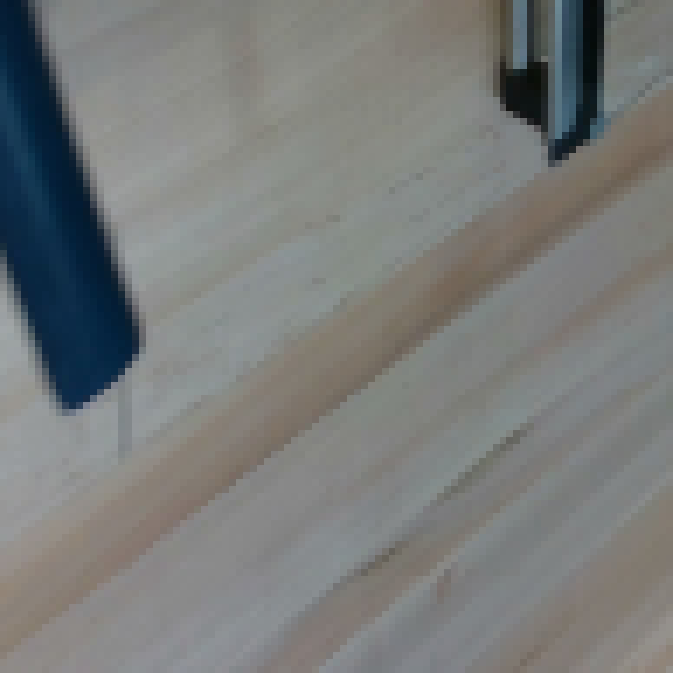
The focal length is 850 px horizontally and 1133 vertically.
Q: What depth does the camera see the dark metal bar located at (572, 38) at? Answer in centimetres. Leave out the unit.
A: 34.7
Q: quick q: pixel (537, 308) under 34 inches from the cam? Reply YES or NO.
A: YES.
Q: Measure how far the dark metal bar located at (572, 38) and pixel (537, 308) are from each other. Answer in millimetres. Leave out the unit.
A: 130
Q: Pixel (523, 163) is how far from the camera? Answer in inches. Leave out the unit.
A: 16.2
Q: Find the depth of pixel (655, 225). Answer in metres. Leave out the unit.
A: 0.478
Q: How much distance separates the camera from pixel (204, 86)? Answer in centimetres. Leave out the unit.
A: 31.7
